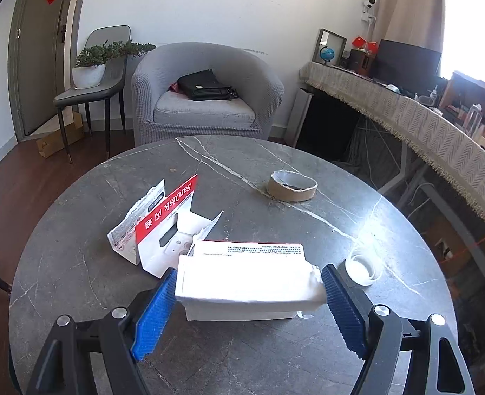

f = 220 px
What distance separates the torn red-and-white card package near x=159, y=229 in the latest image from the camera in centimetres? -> 15.4
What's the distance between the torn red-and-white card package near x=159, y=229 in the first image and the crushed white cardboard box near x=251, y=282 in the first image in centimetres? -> 8.9
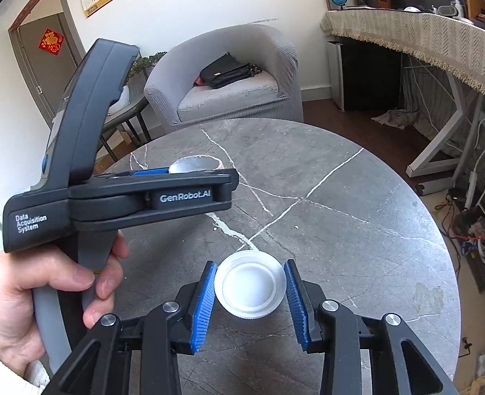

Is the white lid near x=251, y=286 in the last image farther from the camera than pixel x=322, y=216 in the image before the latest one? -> No.
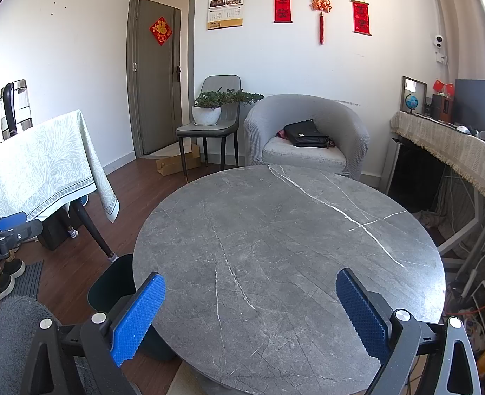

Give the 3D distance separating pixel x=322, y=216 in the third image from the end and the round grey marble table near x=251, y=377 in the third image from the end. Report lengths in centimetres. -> 18.2
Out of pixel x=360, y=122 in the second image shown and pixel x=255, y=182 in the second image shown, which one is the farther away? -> pixel x=360, y=122 in the second image shown
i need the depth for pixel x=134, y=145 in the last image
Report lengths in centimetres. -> 228.4
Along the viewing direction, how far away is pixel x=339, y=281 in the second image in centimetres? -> 11.4
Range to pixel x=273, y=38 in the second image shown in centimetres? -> 78.6
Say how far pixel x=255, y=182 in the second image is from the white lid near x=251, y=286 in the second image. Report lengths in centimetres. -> 10.1
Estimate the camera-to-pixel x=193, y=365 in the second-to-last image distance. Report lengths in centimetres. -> 9.9
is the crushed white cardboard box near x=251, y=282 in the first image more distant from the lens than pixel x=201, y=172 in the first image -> No.
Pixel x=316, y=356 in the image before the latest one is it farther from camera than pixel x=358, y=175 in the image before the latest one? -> No.
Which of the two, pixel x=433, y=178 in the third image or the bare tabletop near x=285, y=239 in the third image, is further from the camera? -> pixel x=433, y=178 in the third image
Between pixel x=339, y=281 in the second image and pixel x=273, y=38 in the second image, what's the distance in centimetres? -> 103.0
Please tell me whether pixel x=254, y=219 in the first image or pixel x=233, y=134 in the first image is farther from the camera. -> pixel x=233, y=134 in the first image
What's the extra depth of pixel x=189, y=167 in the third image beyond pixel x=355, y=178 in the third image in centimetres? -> 81.2
